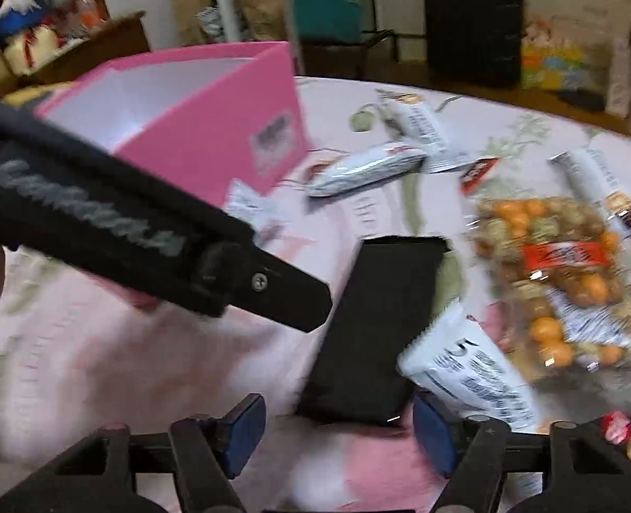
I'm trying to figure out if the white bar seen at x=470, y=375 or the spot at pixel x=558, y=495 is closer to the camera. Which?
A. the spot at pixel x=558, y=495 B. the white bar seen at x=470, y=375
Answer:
A.
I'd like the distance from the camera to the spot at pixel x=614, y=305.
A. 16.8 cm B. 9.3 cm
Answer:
A.
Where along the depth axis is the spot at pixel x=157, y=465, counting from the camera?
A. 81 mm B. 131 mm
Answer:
A.
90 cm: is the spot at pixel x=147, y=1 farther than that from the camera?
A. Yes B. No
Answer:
A.
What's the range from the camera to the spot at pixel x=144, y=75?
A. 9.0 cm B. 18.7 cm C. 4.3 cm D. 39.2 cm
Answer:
D.
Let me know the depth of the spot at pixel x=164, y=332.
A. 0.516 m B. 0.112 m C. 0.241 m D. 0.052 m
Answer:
C.
